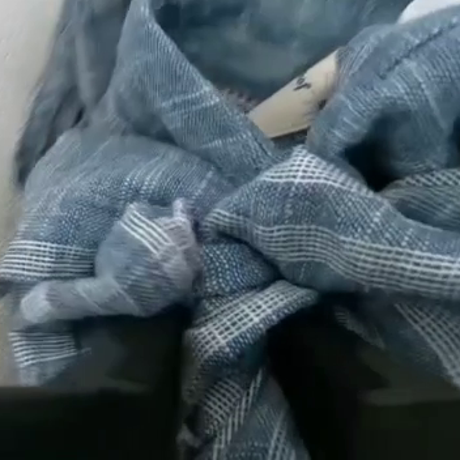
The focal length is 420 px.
How long is a straight line from the fingertips to the light blue garment at [224, 332]? Round it. Tell me briefly.
Answer: 0.03 m from the fingertips.
